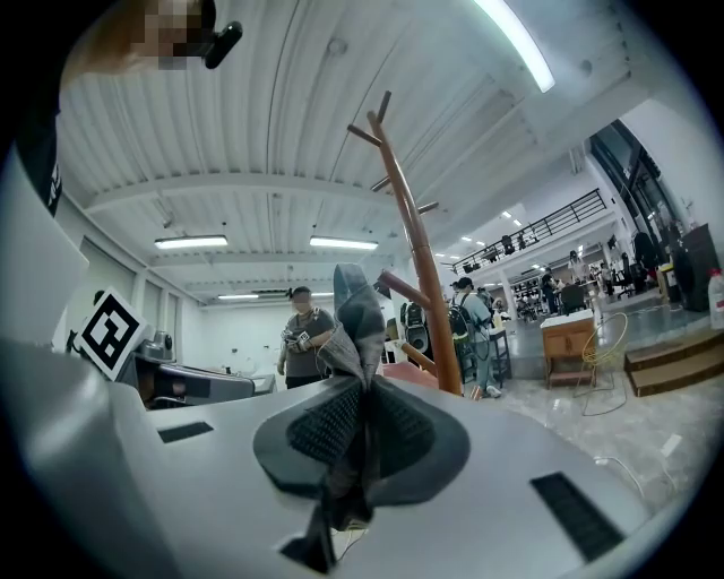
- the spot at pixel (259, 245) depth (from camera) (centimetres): 347
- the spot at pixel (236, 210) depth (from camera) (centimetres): 235
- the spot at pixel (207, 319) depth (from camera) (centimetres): 471
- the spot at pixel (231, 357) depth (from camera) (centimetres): 483
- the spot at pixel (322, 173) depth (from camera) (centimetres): 209
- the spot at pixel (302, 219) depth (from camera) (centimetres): 301
